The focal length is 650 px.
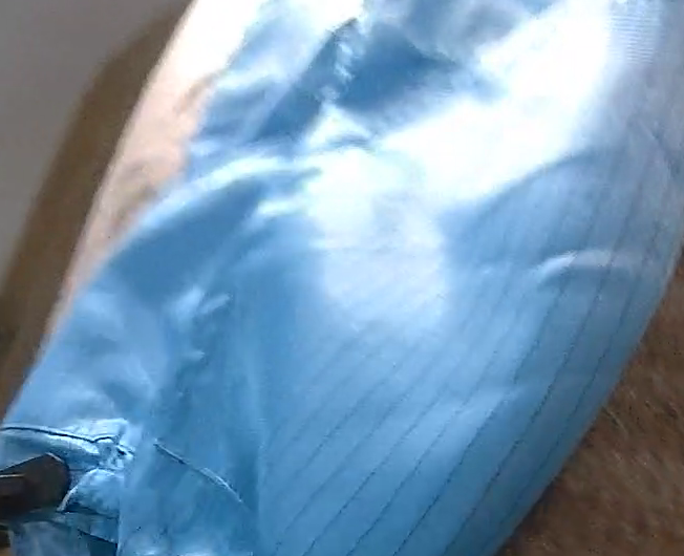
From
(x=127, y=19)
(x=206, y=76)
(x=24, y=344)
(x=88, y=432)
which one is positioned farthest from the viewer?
(x=127, y=19)

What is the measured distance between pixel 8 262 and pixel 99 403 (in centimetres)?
250.0

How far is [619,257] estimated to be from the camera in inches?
3.70

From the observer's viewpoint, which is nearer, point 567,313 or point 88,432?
point 567,313

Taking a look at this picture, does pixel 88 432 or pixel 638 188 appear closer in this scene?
pixel 638 188

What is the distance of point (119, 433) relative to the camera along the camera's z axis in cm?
22.3

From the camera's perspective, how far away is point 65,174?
2252mm

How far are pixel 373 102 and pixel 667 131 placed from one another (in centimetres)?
13.0

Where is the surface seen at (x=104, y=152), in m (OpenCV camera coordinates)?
(-0.751, -0.441, 1.994)

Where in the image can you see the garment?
[393, 276]

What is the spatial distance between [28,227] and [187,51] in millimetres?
2086

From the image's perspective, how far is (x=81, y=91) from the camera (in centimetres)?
251.4

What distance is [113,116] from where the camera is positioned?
6.841 feet

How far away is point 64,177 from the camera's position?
7.438 ft

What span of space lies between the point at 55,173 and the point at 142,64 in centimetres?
60.5

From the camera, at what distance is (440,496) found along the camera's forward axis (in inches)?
3.39

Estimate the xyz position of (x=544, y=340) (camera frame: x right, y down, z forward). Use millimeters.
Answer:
(29, 8, 90)

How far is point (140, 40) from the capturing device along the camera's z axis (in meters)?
2.411
